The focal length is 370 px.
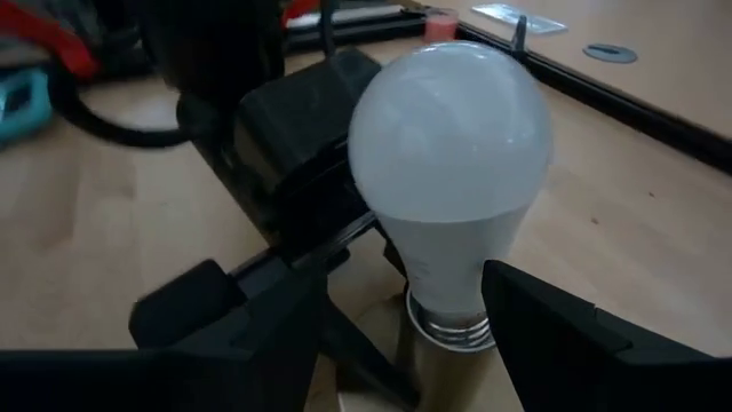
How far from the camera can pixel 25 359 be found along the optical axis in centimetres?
3.5

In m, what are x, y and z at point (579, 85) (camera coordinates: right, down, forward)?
(0.248, -0.143, 0.429)

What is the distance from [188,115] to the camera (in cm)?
20.8

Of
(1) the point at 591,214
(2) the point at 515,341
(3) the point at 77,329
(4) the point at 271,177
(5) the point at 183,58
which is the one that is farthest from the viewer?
(1) the point at 591,214

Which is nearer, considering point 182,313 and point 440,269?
point 440,269

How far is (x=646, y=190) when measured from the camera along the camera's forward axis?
0.31m

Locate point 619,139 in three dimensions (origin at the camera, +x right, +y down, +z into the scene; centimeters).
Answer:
(25.3, -6.9, 36.9)

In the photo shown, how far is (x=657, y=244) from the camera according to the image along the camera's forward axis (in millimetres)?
263

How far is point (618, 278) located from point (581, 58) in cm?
41.2

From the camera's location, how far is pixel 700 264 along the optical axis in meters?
0.25

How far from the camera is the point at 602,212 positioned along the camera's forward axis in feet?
0.94

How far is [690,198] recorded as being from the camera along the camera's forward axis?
0.30m

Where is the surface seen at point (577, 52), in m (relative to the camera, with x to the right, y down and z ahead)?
(0.313, -0.231, 0.546)

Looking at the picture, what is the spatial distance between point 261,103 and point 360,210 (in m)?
0.08

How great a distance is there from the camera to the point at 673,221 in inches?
11.03

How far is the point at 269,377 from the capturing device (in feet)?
0.21

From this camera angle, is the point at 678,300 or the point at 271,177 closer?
the point at 271,177

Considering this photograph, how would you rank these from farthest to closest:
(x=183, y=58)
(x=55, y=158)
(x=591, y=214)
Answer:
(x=55, y=158) > (x=591, y=214) > (x=183, y=58)

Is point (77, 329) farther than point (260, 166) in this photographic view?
Yes

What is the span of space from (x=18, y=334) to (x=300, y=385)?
22.2 centimetres

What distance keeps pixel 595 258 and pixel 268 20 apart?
25.1 centimetres

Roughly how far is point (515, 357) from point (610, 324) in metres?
0.03

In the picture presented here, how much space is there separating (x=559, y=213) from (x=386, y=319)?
0.18 m
